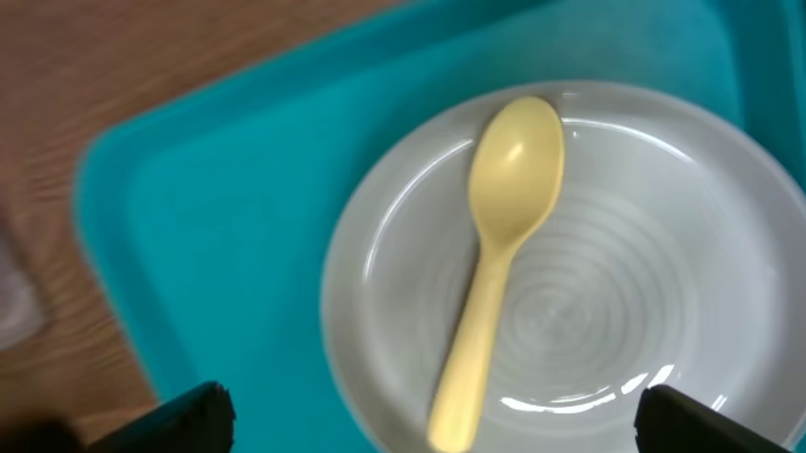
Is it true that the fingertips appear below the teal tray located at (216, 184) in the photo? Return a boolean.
True.
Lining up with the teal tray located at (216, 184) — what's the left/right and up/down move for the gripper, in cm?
Left by 10.1 centimetres, up by 1.2 centimetres.
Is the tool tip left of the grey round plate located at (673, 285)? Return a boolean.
True
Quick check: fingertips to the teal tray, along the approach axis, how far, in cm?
12.5 centimetres.
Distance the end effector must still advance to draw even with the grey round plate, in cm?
7.8 centimetres.
